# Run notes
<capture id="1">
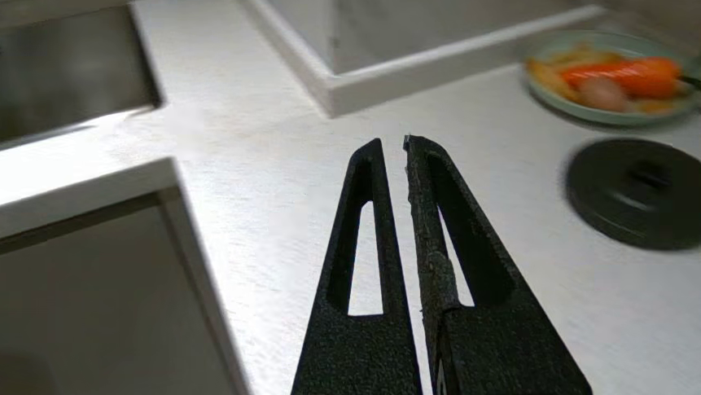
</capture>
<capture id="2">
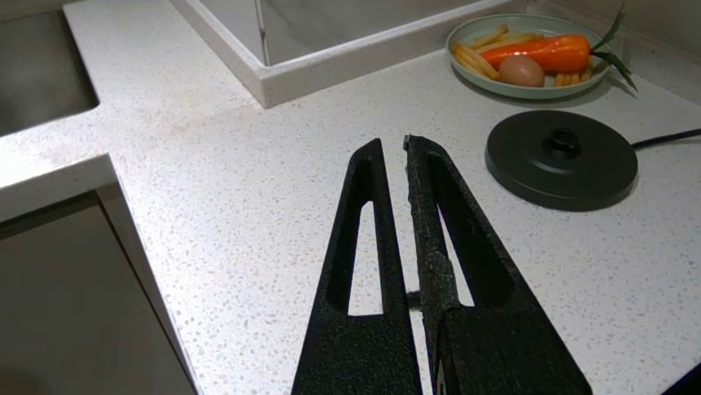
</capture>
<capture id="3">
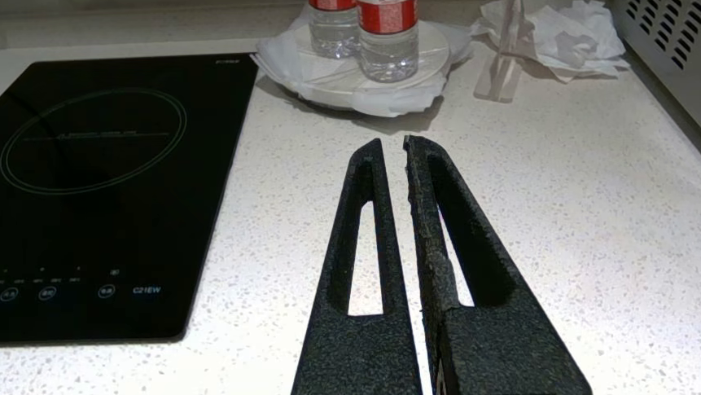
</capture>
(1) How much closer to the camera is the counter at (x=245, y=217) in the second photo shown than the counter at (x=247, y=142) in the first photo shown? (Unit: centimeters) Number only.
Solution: 8.7
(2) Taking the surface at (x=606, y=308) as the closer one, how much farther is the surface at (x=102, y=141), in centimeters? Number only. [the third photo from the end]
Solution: 18.4
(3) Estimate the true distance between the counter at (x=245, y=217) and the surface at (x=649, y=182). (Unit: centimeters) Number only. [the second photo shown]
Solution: 36.2
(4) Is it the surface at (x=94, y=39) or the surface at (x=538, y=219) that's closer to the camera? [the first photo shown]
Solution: surface at (x=538, y=219)
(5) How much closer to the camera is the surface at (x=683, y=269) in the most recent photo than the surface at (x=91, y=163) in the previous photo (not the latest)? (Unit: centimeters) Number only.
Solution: 14.8
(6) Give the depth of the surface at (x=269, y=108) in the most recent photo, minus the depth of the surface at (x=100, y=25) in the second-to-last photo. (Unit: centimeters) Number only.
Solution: -19.2
